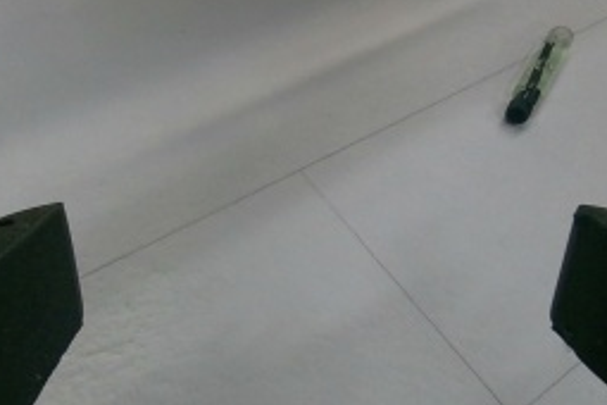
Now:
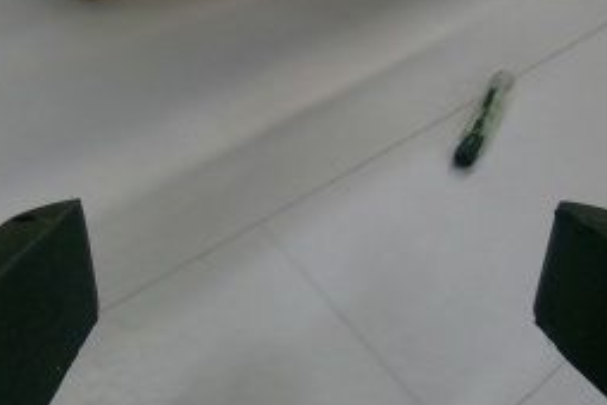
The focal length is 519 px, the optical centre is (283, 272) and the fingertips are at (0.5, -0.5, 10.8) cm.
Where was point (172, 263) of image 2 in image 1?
[207, 206]
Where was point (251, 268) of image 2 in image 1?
[290, 215]
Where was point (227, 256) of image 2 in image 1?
[265, 202]
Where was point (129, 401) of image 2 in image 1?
[160, 342]
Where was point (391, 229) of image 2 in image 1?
[439, 183]
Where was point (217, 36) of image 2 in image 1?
out of view
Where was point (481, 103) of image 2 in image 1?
[536, 58]
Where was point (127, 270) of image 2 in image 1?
[159, 212]
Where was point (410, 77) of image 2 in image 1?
[461, 30]
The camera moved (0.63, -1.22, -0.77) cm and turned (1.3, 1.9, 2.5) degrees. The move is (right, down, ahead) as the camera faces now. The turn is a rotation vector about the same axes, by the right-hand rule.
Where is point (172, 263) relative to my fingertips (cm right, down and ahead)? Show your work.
Same point in image 1: (207, 206)
Lens distortion: small
Corrected for the turn = (207, 206) rotated by (-1.3, -1.9, -2.5) degrees = (187, 221)
Disparity in y = 221 - 263 = -42 px
Pixels from centre = 221 - 272 = -51 px
Depth = (focal length · move down - pixels from centre · move ahead) / disparity = (519 · (-1.22) - (-51) · (-0.77)) / (-42) = (-633.18 - 39.27) / (-42) = -672.45 / (-42) = 16.0 cm
Right of the camera = (x - centre x) · depth / focal length = (172 - 283) · 16.0 / 519 = -3.4 cm
Down from the camera = (y - centre y) · depth / focal length = (263 - 272) · 16.0 / 519 = -0.3 cm
From the fingertips = (right, down, depth) - fingertips = (-3.4, -0.3, 16.0) - (0.5, -0.5, 10.8) = (-3.9, 0.2, 5.2) cm
Between the fingers? no
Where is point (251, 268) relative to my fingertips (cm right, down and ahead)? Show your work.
Same point in image 1: (290, 215)
Lens distortion: small
Corrected for the turn = (290, 215) rotated by (-1.3, -1.9, -2.5) degrees = (271, 227)
Disparity in y = 227 - 268 = -41 px
Pixels from centre = 227 - 272 = -45 px
Depth = (focal length · move down - pixels from centre · move ahead) / disparity = (519 · (-1.22) - (-45) · (-0.77)) / (-41) = (-633.18 - 34.65) / (-41) = -667.83 / (-41) = 16.3 cm
Right of the camera = (x - centre x) · depth / focal length = (251 - 283) · 16.3 / 519 = -1.0 cm
Down from the camera = (y - centre y) · depth / focal length = (268 - 272) · 16.3 / 519 = -0.1 cm
From the fingertips = (right, down, depth) - fingertips = (-1.0, -0.1, 16.3) - (0.5, -0.5, 10.8) = (-1.5, 0.4, 5.5) cm
Between the fingers? no
